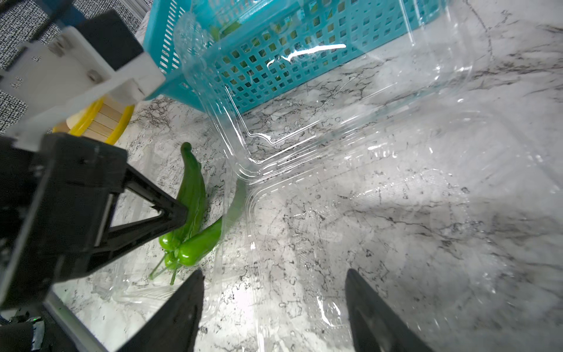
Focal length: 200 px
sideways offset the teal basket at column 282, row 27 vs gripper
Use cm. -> 0.6 to the right
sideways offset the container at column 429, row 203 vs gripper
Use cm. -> 12.2 to the right
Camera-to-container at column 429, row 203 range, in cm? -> 15.6
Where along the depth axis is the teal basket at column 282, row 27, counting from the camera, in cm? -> 17.8
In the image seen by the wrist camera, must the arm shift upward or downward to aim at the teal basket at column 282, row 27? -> up
